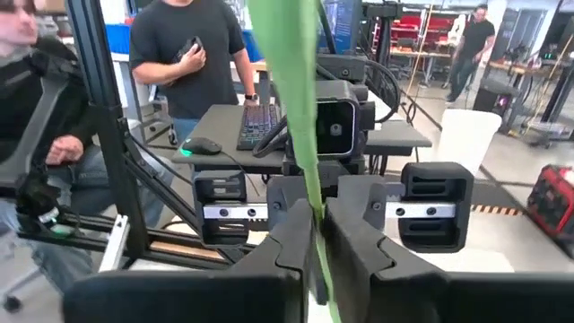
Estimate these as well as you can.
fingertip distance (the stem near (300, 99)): 50 mm
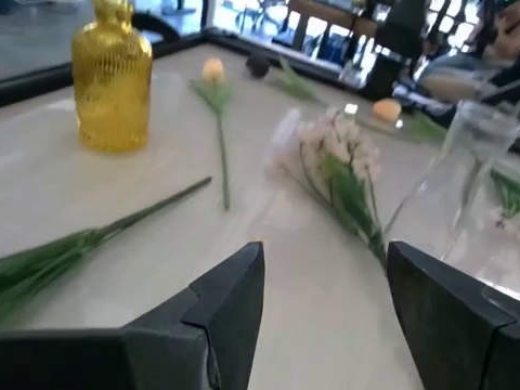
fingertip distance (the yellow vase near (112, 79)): 282 mm
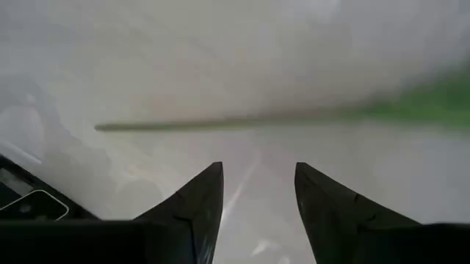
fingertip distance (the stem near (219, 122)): 69 mm
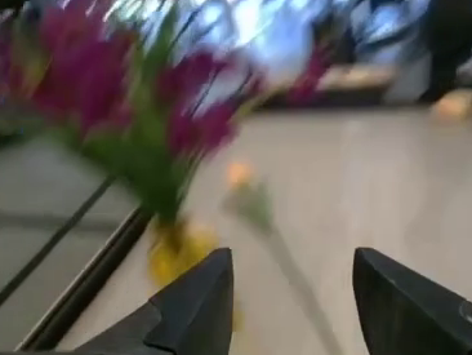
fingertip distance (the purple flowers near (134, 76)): 183 mm
